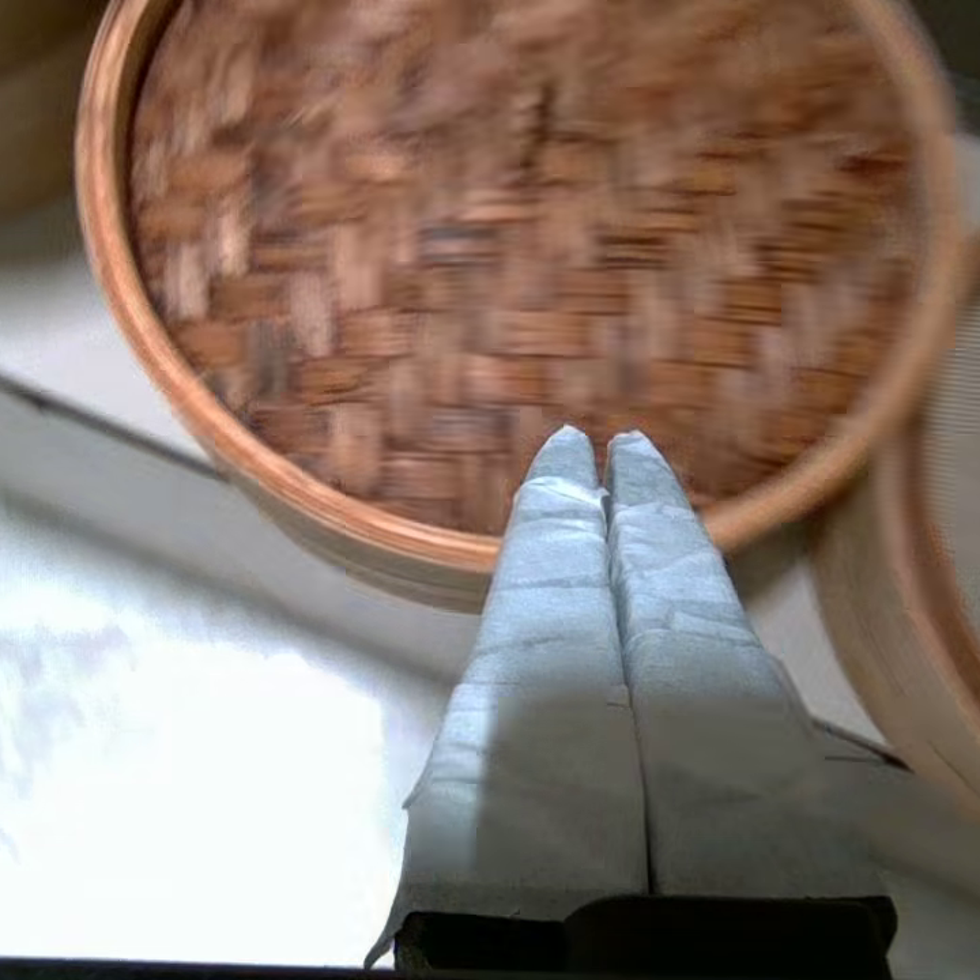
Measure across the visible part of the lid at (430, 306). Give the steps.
Physical span ~ 25.0 cm
Endpoints: (112, 306), (953, 306)
Span in pixels = 953 - 112 = 841 px
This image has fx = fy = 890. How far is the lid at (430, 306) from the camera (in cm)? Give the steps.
Depth = focal length * physical span / span in pixels = 890 * 25.0 / 841 = 26.5 cm
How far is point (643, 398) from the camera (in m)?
0.269
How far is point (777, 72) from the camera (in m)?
0.296
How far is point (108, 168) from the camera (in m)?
0.258
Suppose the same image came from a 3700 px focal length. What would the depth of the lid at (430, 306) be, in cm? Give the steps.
Depth = focal length * physical span / span in pixels = 3700 * 25.0 / 841 = 110.0 cm
